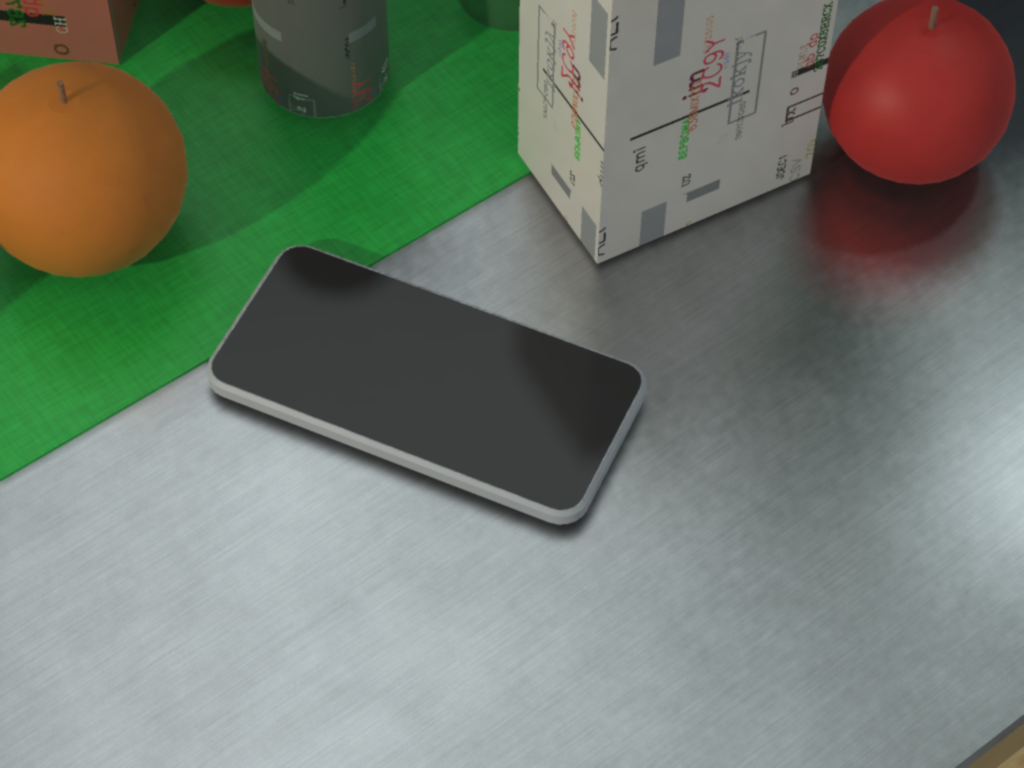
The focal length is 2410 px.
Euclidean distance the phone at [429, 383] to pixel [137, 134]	0.141 m.
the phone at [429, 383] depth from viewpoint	0.890 m.
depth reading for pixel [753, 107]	0.907 m.
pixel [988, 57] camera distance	0.916 m.
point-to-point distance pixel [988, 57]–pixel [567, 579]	0.260 m.
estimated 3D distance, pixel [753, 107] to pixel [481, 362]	0.141 m.
